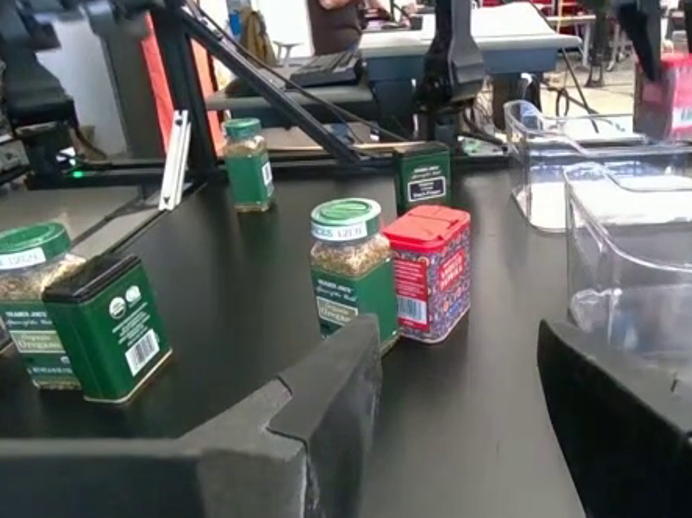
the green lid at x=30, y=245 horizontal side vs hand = left
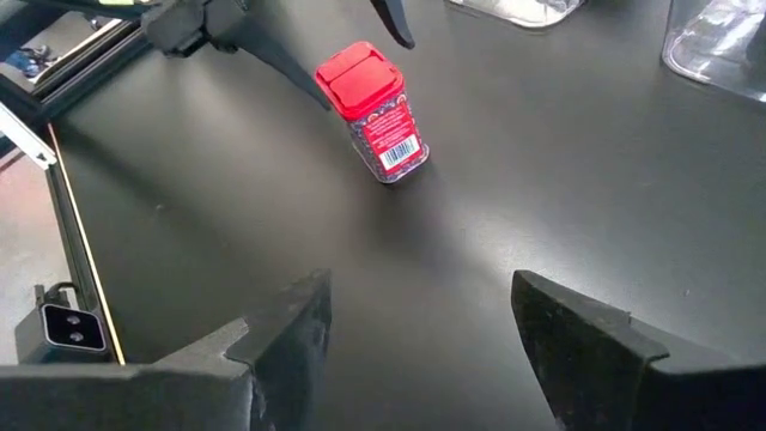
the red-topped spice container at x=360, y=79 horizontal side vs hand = left
